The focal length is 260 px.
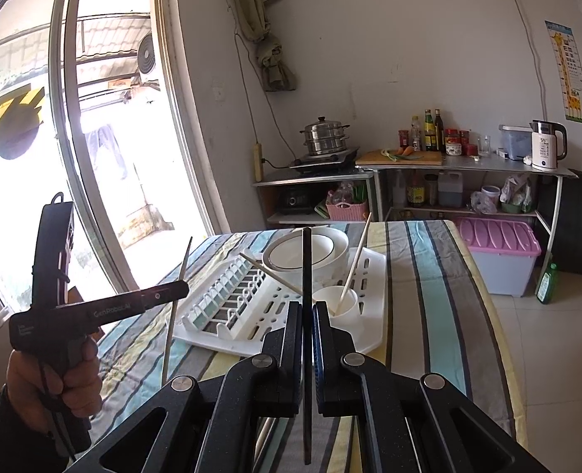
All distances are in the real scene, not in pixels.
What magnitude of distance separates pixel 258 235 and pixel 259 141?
38.95 inches

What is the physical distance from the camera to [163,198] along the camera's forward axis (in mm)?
2933

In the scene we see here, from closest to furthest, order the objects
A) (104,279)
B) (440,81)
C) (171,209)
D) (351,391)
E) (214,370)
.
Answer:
(351,391) < (214,370) < (104,279) < (440,81) < (171,209)

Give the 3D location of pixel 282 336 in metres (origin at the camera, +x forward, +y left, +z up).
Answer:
(0.090, 0.003, -0.037)

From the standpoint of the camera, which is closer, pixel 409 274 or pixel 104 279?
pixel 409 274

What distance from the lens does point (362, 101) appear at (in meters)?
1.422

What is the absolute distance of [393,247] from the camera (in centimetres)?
51.9

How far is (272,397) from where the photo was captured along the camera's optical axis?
6.4cm

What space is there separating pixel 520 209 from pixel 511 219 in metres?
0.090

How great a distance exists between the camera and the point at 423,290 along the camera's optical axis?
378mm

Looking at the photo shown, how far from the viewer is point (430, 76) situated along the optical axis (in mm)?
1129

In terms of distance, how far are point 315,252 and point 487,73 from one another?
151.8cm

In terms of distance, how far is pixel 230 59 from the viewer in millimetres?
1235

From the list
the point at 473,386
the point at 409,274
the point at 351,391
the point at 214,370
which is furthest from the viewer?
the point at 409,274

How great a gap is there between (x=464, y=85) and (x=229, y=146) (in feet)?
4.649

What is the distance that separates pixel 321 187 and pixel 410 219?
60.7 cm

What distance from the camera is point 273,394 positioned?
65 mm

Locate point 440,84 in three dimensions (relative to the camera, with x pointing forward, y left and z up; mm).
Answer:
(1119, -857, 900)

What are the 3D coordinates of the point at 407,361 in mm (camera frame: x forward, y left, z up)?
(269, -144, -155)

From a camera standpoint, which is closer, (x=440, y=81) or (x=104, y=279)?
(x=104, y=279)

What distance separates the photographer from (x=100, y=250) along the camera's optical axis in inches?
35.19

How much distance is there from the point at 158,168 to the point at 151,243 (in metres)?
1.030

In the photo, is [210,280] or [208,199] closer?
[210,280]
